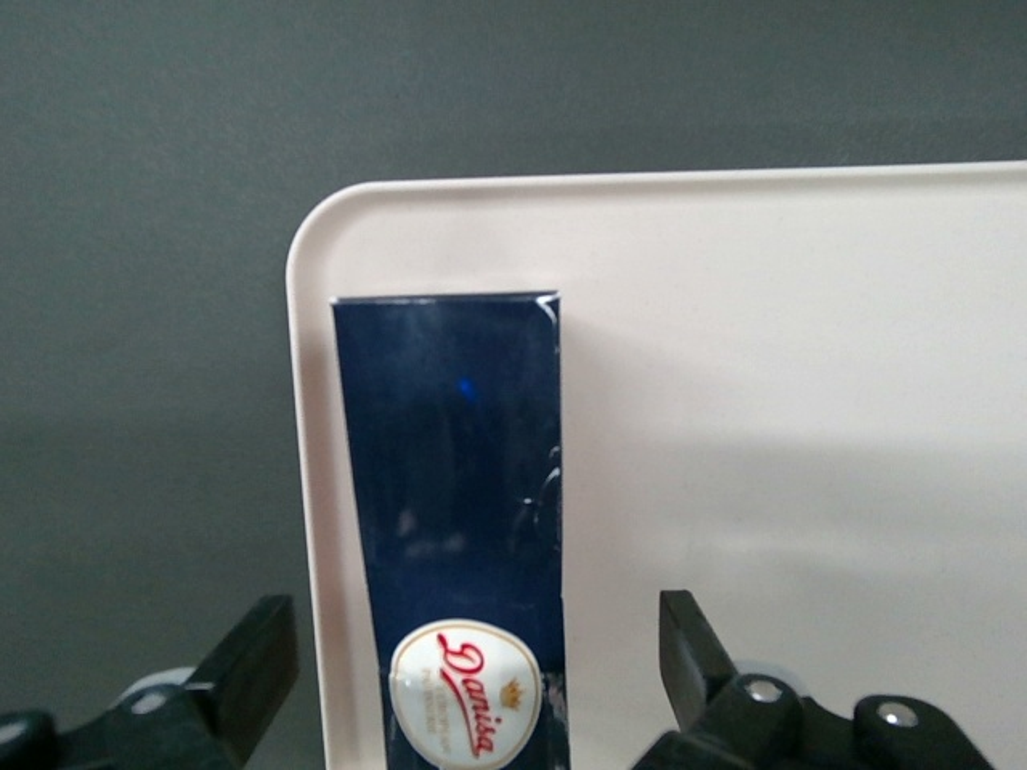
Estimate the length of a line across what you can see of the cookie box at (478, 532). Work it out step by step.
Real size ~ 4.9 cm
Edges: (360, 535), (560, 531)
Size in pixels = sqrt((560 - 360)**2 + (535 - 531)**2) = 200 px
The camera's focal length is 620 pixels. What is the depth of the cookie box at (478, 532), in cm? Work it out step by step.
Depth = focal length * real size / size in pixels = 620 * 4.9 / 200 = 15.2 cm
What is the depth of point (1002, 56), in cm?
21.5
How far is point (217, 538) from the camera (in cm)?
23.8
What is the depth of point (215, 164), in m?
0.221
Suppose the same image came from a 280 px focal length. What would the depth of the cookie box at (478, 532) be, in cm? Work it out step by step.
Depth = focal length * real size / size in pixels = 280 * 4.9 / 200 = 6.9 cm
